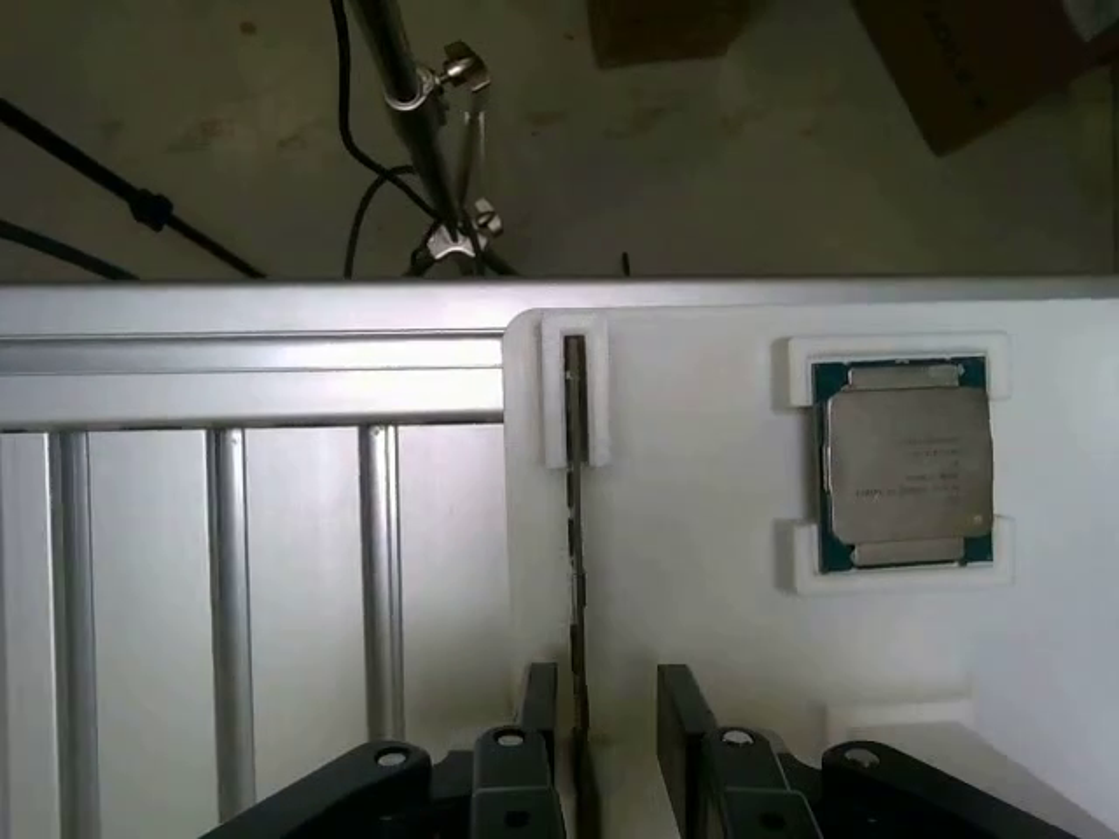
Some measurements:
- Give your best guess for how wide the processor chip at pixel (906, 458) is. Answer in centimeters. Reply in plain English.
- The processor chip at pixel (906, 458) measures 4.4 centimeters across.
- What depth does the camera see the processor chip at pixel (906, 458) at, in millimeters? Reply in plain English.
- The processor chip at pixel (906, 458) has a depth from the camera of 169 millimeters.
